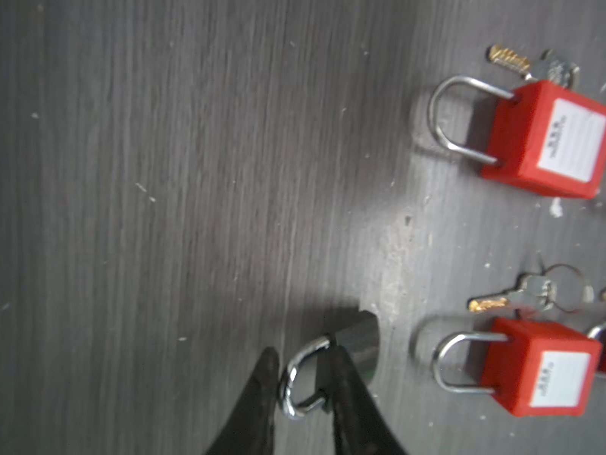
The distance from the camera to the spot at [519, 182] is five inches.
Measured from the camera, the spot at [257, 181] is four inches away.
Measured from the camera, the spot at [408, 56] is four inches away.
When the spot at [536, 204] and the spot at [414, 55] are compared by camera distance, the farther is the spot at [536, 204].
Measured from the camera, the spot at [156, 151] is four inches away.
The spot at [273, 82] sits four inches from the camera.
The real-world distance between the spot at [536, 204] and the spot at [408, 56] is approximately four inches.
